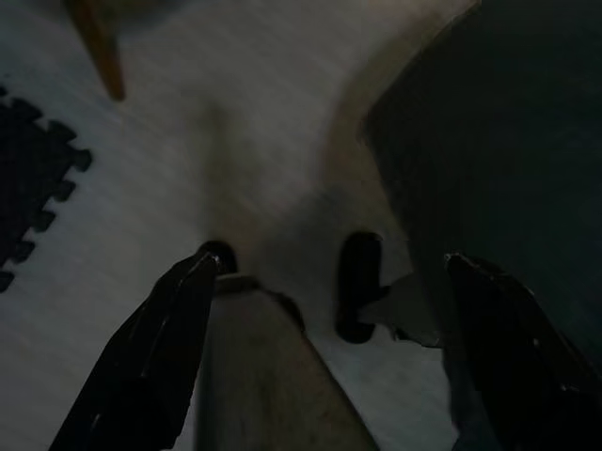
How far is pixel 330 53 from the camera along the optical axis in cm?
58.6

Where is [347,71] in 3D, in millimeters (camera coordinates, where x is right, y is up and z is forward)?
(64, 235, 591)

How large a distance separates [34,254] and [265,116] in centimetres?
37.7

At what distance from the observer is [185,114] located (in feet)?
1.81

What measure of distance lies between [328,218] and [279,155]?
12.2 centimetres

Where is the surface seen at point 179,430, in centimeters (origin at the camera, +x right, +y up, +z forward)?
(-2.6, -4.3, 7.8)

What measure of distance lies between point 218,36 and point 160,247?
32.4cm

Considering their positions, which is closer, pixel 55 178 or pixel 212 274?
pixel 212 274

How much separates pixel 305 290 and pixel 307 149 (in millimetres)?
219

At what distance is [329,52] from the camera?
1.923ft

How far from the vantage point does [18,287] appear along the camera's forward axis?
1.723 feet

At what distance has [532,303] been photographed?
0.268 feet

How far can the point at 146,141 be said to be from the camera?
54.4 cm

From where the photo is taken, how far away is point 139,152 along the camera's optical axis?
0.54 metres

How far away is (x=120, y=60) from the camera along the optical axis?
534mm

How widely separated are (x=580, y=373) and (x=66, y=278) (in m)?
0.61

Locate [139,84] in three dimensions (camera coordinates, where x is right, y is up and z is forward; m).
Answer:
(-0.235, 0.198, 0.541)

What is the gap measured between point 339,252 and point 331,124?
200mm

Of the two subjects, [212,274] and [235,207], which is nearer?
[212,274]

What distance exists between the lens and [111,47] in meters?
0.53
